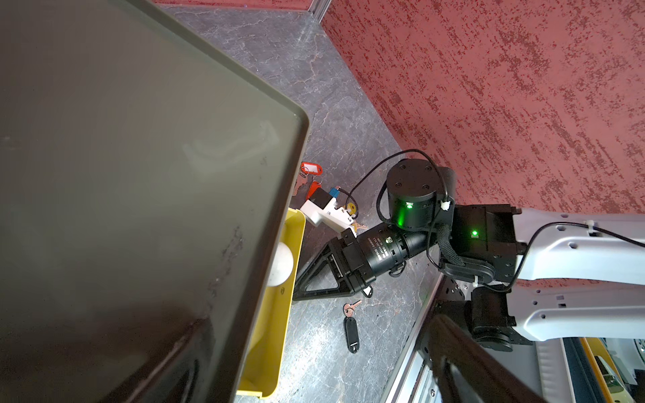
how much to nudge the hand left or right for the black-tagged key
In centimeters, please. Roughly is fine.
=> right: 5 cm
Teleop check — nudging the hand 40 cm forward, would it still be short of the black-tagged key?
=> nope
